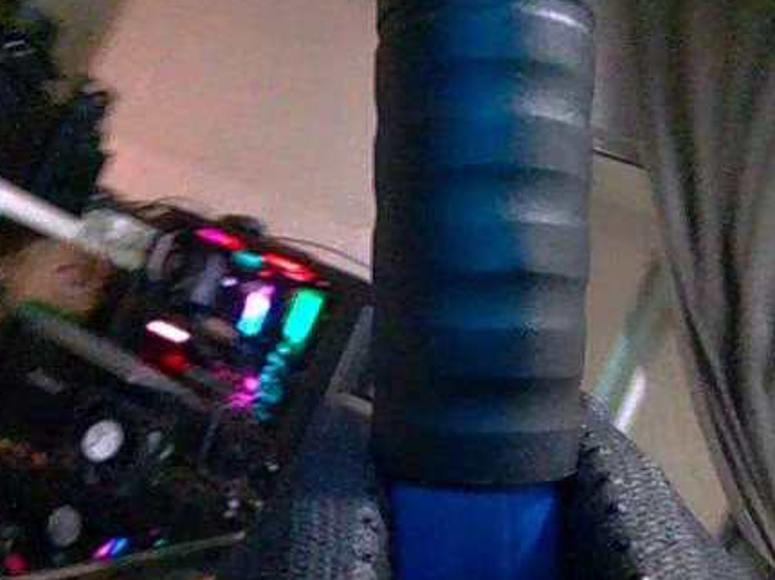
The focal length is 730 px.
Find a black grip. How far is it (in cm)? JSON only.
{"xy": [483, 13], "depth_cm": 6.6}
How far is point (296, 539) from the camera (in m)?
0.064
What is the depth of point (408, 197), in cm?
6.9
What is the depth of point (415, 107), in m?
0.069
